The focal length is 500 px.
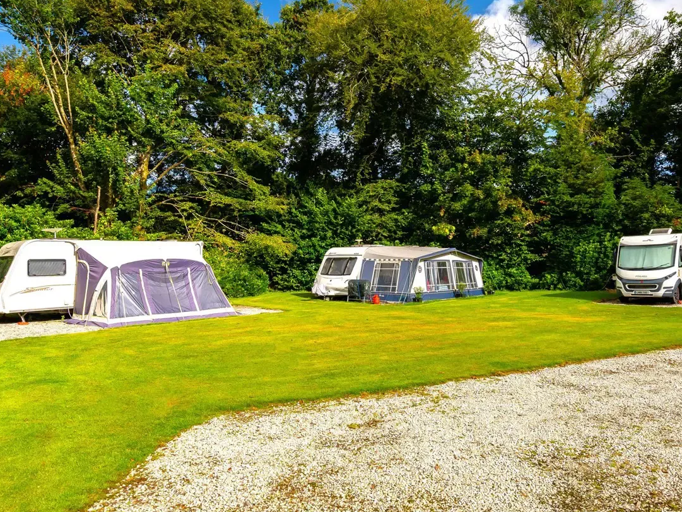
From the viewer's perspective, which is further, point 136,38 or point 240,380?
point 136,38

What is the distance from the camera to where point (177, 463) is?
4.15 meters

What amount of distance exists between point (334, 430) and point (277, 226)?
1845cm

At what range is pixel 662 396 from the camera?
17.3ft

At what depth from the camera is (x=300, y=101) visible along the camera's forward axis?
83.5 feet

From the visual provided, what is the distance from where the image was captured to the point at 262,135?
23505 millimetres

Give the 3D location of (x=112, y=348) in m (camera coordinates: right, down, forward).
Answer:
(-4.04, 1.64, 9.42)

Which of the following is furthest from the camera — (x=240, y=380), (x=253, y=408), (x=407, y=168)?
(x=407, y=168)

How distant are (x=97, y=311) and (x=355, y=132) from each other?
14821mm

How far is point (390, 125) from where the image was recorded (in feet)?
80.1

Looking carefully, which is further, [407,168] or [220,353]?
[407,168]

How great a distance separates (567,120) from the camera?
2121 cm

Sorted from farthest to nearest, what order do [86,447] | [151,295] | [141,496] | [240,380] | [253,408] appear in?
1. [151,295]
2. [240,380]
3. [253,408]
4. [86,447]
5. [141,496]

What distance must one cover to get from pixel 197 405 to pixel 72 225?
16.3 m

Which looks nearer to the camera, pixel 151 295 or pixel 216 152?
pixel 151 295

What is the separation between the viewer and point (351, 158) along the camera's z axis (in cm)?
2638

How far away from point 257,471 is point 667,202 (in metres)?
20.9

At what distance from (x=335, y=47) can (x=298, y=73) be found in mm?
3159

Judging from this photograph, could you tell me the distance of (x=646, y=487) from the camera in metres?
3.24

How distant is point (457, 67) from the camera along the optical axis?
913 inches

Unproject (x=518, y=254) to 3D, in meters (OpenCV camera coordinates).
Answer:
(7.99, -0.08, 21.45)

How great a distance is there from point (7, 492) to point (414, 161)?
2246cm

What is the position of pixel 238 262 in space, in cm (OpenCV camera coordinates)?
(-412, 23, 2118)
